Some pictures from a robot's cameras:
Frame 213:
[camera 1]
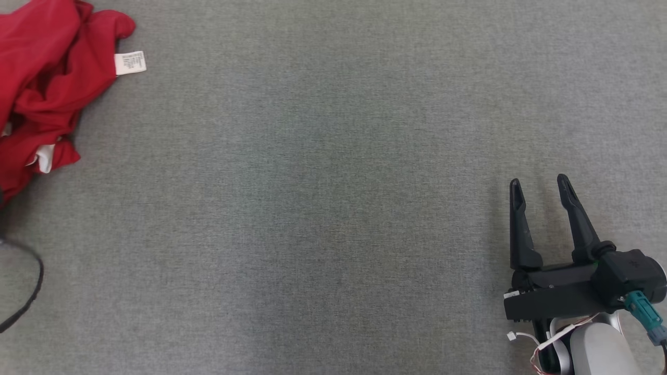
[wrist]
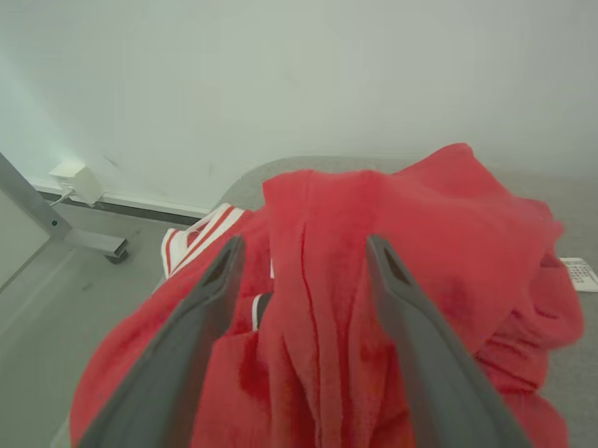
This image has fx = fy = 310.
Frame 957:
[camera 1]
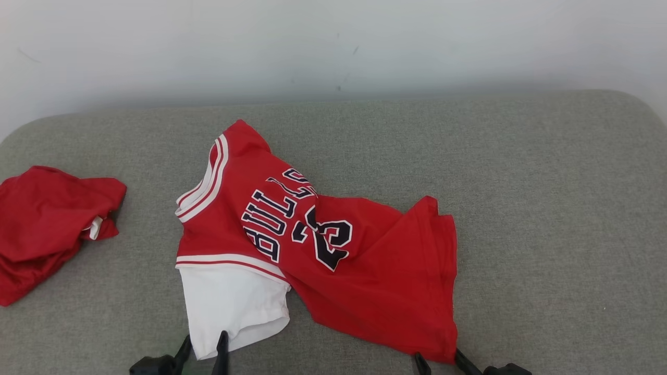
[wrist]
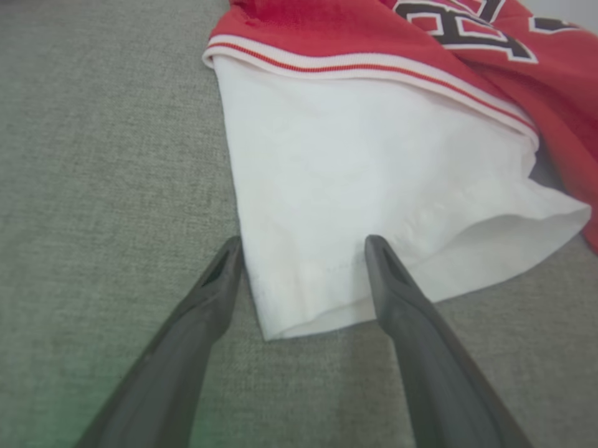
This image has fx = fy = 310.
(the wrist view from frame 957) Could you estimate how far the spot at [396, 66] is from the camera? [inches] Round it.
6 in.
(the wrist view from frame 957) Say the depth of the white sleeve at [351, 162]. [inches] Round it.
5 in.
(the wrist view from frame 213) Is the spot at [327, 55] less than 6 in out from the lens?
No.
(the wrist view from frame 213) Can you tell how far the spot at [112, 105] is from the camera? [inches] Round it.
21 in.
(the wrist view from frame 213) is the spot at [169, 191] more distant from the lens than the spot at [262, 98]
Yes.
